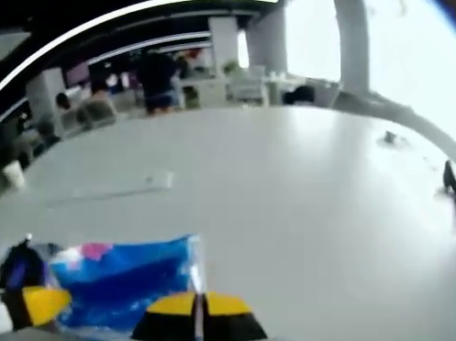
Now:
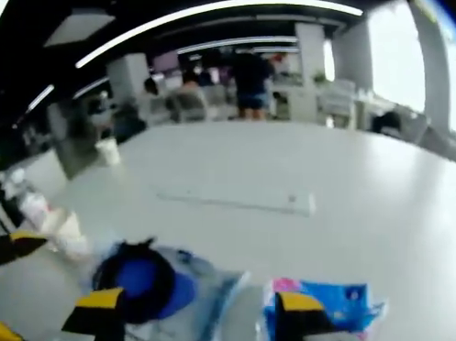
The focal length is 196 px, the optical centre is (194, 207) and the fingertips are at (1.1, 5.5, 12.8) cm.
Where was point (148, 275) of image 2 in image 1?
[24, 269]
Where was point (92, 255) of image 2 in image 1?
out of view
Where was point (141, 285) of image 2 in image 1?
[20, 278]
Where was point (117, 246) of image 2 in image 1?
[9, 251]
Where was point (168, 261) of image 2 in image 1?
[40, 255]
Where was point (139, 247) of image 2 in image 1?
[20, 247]
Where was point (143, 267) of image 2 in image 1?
[23, 263]
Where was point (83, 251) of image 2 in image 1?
out of view
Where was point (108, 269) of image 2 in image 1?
[4, 271]
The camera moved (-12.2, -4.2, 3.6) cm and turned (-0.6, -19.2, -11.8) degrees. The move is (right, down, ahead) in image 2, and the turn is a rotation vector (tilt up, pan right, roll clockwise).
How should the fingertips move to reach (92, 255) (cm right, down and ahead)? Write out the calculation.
Same point in image 1: out of view, so can't triangulate
Depth ≈ 29.4 cm
Right of the camera ≈ -17.5 cm
Down from the camera ≈ 8.2 cm
From the fingertips = (right, down, depth) − fingertips = (-17.5, 8.2, 29.4) − (1.1, 5.5, 12.8) = (-18.6, 2.7, 16.6) cm
Would closing now pinch that exact spot? no
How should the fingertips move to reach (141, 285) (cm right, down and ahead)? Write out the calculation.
Same point in image 1: (20, 278)
Lens distortion: too large to triangulate
Depth ≈ 21.9 cm
Right of the camera ≈ -6.5 cm
Down from the camera ≈ 9.5 cm
From the fingertips = (right, down, depth) − fingertips = (-6.5, 9.5, 21.9) − (1.1, 5.5, 12.8) = (-7.6, 4.0, 9.1) cm
Would closing now pinch that exact spot? no
